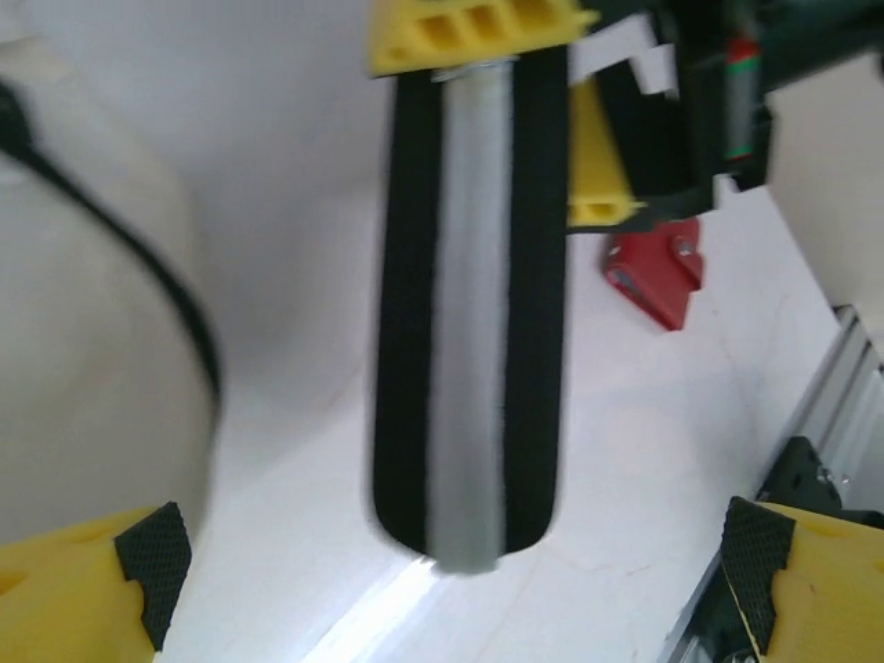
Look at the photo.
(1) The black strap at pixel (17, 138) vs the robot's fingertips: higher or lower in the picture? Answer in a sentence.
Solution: In the picture, the black strap at pixel (17, 138) appears higher than the robot's fingertips.
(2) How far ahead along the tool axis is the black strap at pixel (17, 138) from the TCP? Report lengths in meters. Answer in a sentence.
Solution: Ignoring sideways offset, the black strap at pixel (17, 138) is ahead of the fingertips along the tool axis by 0.122 meters.
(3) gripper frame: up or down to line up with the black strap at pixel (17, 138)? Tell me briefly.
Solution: Move up.
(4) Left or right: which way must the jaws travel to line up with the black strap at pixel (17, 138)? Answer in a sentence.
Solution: With respect to the fingers, the black strap at pixel (17, 138) is located on the left.
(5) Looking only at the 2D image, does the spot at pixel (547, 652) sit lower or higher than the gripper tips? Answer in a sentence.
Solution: The spot at pixel (547, 652) is lower in the 2D image.
